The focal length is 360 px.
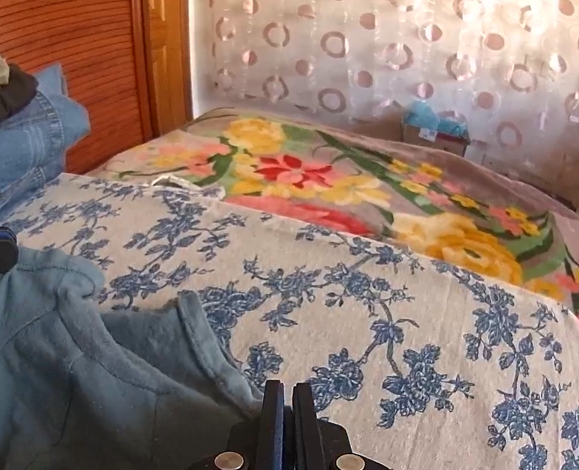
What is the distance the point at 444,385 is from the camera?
15.1 centimetres

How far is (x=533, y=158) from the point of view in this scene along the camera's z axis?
4.840 feet

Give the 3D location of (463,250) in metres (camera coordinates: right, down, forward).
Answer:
(0.374, 0.022, 0.716)

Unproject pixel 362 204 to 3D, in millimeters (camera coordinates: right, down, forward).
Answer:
(172, -75, 839)

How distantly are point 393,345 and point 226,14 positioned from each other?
2126mm

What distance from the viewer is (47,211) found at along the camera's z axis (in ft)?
0.915

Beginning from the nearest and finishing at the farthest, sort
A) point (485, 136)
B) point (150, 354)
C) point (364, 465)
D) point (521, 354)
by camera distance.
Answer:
point (364, 465), point (150, 354), point (521, 354), point (485, 136)

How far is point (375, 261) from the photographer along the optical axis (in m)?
0.223

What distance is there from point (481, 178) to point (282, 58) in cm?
129.6

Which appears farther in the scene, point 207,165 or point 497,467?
point 207,165

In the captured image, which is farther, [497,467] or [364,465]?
[497,467]

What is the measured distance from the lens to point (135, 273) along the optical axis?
0.210m

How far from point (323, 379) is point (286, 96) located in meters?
1.965

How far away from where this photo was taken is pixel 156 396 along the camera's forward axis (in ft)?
0.390

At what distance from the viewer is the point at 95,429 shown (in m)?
0.107

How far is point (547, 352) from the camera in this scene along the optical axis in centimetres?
16.5

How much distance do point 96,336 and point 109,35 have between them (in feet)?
3.747

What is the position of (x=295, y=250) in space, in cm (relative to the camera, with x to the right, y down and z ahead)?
(0.4, 1.0, 23.1)

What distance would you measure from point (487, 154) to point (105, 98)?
166.7 centimetres

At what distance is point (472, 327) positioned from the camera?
181 mm

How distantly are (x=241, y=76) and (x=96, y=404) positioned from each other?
2.111 m

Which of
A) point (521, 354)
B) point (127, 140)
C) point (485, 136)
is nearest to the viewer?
point (521, 354)

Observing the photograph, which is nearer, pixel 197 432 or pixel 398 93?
pixel 197 432
